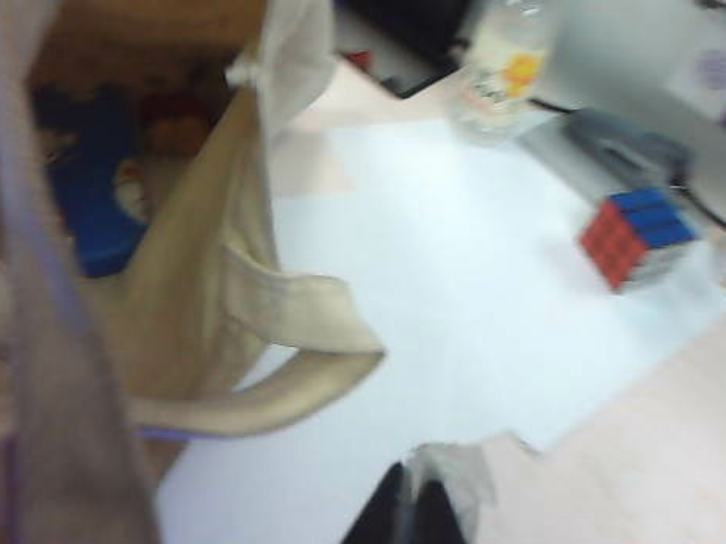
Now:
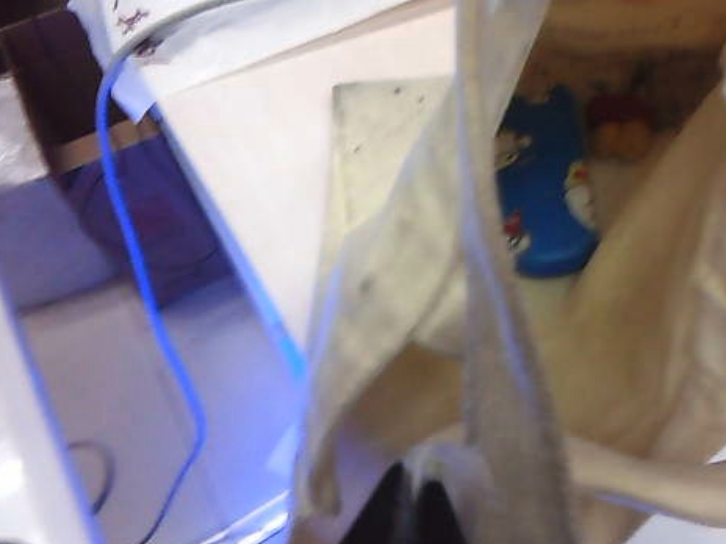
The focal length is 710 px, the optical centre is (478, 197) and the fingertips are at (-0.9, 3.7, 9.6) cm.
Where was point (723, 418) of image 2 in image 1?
[246, 354]
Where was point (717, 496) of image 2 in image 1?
[240, 414]
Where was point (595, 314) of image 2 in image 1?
[145, 295]
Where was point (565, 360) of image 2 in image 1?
[121, 340]
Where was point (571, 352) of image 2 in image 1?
[126, 332]
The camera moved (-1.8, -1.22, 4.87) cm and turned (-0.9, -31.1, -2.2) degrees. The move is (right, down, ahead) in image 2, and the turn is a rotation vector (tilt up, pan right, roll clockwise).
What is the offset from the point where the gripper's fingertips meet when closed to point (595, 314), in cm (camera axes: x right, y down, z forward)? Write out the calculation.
Same point in image 1: (145, 295)
Lens distortion: small
With the camera's turn undone = (145, 295) rotated by (0.9, 31.1, 2.2) degrees = (549, 271)
Disparity in x = 549 − 595 = -46 px
Pixels from centre = 549 − 478 = 71 px
Depth = (focal length × move right − pixels from centre × move ahead) ÷ disparity = (710 × (-1.8) − 71 × 4.87) ÷ (-46) = (-1278 − 345.77) ÷ (-46) = -1623.77 ÷ (-46) = 35.3 cm
Right of the camera = (x − centre x) × depth ÷ focal length = (595 − 478) × 35.3 ÷ 710 = 5.8 cm
Down from the camera = (y − centre y) × depth ÷ focal length = (314 − 197) × 35.3 ÷ 710 = 5.8 cm
Offset = (right, down, depth) − fingertips = (5.8, 5.8, 35.3) − (-0.9, 3.7, 9.6) = (6.7, 2.1, 25.7) cm
If I closed now, would that point be between the fingertips? no
